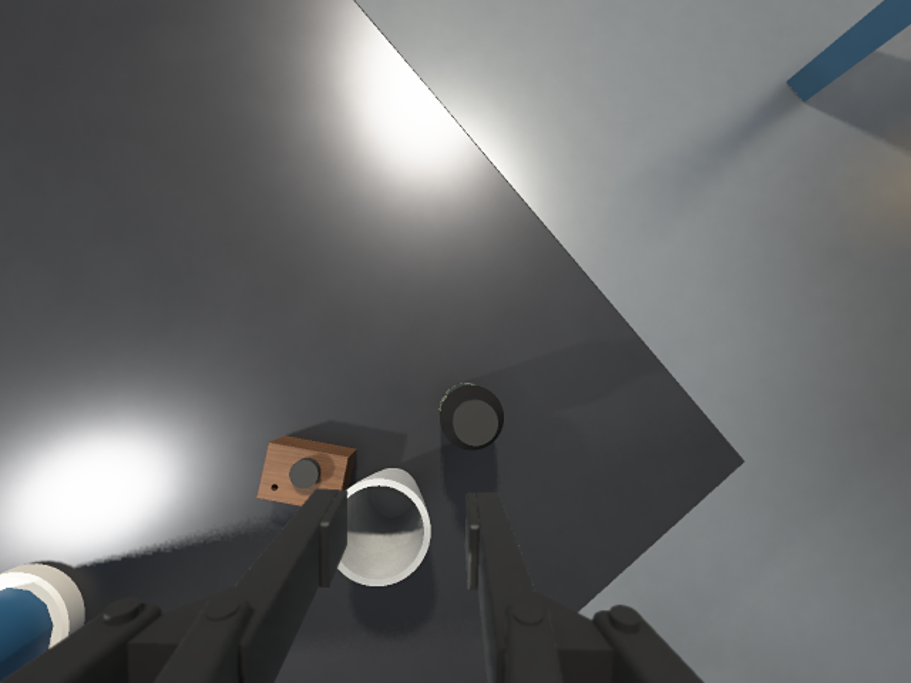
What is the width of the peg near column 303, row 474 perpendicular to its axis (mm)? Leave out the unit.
23
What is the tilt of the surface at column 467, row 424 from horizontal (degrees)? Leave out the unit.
0
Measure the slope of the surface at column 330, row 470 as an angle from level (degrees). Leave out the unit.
0
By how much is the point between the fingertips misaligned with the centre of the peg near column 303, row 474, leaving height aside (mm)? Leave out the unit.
106
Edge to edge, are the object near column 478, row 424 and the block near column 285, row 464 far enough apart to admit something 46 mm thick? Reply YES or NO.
YES
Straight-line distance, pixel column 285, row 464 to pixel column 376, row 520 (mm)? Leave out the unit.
90
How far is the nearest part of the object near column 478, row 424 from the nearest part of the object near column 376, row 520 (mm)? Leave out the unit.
42
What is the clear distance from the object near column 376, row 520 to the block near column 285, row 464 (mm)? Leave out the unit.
10
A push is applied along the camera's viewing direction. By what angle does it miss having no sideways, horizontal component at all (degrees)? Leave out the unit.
4
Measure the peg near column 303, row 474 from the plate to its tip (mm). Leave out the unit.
9
